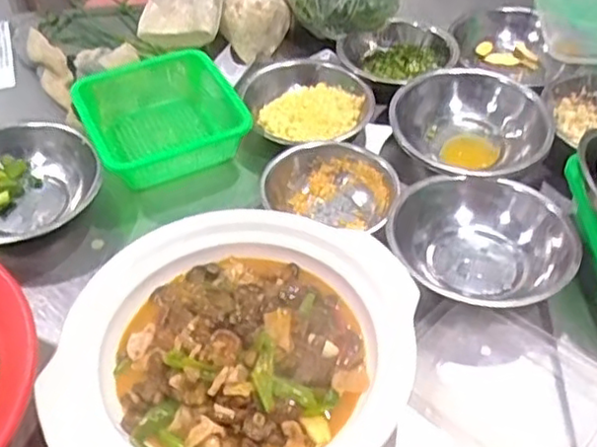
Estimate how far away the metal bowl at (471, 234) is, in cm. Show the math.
Edge pixels: (385, 235), (582, 250)
Physical size ~ 19.7 cm
Size in pixels = sqrt((582 - 385)**2 + (250 - 235)**2) = 198 px
Focal length ~ 680 px
Distance = focal length * physical size / size in pixels = 680 * 19.7 / 198 = 67.7 cm
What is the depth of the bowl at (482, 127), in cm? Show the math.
Edge pixels: (388, 117), (555, 127)
Physical size ~ 19.8 cm
Size in pixels = sqrt((555 - 388)**2 + (127 - 117)**2) = 167 px
Distance = focal length * physical size / size in pixels = 680 * 19.8 / 167 = 80.6 cm
